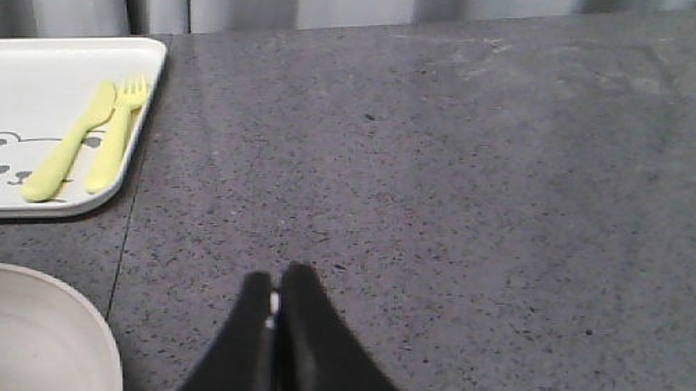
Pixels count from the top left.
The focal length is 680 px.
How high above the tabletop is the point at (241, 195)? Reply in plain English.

Measured up from the tabletop, the point at (241, 195) is at 0.0 cm.

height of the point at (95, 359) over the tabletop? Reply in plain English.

Relative to the tabletop, the height of the point at (95, 359) is 1.6 cm.

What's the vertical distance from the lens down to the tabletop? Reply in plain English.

The lens's height over the tabletop is 25.6 cm.

